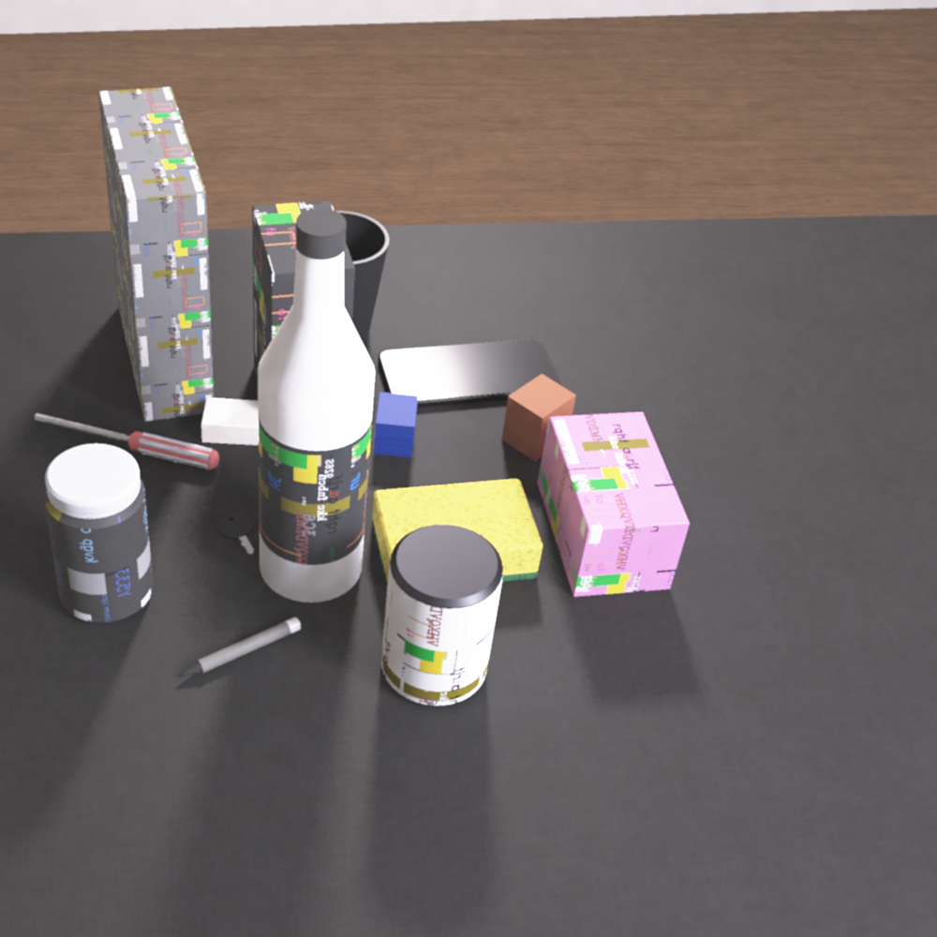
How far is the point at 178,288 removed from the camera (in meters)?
1.044

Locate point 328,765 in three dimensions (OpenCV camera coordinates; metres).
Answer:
(-0.092, 0.194, 0.900)

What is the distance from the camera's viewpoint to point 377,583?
3.346 feet

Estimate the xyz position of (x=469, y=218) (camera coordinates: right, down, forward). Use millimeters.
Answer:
(3, -534, 2946)

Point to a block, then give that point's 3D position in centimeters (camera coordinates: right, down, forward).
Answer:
(230, 422), at (-19.0, -3.7, 110.3)

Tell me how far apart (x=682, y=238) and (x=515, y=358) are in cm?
28.9

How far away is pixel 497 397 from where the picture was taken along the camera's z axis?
1182 millimetres

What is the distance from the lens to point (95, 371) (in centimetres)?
116.2

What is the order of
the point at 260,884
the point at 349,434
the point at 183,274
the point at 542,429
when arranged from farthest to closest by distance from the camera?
the point at 542,429
the point at 183,274
the point at 349,434
the point at 260,884

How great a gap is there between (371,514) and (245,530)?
0.324ft

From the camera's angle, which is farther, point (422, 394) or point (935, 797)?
point (422, 394)

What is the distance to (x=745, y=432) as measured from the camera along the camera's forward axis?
1.188 metres

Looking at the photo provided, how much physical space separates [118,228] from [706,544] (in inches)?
20.75

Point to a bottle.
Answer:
(314,427)

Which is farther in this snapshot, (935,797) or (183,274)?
(183,274)

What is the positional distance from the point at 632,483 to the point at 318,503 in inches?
9.45

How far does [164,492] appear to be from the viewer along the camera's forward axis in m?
1.067

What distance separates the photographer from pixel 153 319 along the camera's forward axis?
1056 mm

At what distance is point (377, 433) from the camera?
1107mm
